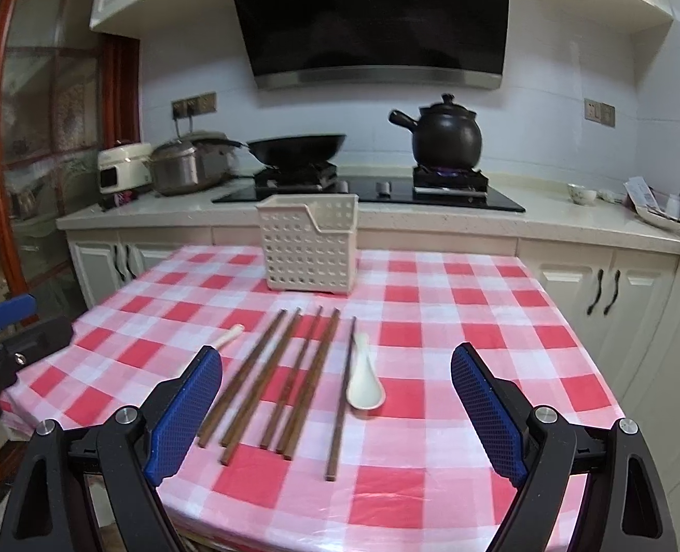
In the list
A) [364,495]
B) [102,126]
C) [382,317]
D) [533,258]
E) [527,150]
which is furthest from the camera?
[102,126]

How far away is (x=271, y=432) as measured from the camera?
26.6 centimetres

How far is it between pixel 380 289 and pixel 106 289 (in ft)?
3.43

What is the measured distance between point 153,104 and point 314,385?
5.211 feet

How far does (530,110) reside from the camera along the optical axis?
3.151 feet

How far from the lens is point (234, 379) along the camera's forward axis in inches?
13.05

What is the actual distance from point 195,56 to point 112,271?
39.66 inches

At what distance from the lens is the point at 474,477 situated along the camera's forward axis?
21.0cm

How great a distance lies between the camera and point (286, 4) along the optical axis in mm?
756

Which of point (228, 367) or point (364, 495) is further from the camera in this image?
point (228, 367)

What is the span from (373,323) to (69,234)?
1.22m

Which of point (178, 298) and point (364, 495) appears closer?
point (364, 495)

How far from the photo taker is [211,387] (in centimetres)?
9.9

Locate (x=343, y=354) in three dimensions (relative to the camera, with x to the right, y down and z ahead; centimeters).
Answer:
(0.4, 9.4, 37.6)

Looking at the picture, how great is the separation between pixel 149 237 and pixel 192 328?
557mm

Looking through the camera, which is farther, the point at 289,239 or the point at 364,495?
the point at 289,239

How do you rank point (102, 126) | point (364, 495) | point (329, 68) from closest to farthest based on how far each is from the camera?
point (364, 495) → point (329, 68) → point (102, 126)

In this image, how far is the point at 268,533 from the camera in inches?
6.89

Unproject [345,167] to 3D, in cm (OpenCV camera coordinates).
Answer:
(2.1, -42.5, 120.3)

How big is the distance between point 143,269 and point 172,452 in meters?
1.00

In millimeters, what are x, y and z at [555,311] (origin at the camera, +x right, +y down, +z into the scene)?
(347, 60, 430)

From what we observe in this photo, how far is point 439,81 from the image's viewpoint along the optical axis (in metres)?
0.94

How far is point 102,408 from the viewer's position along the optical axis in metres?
0.27
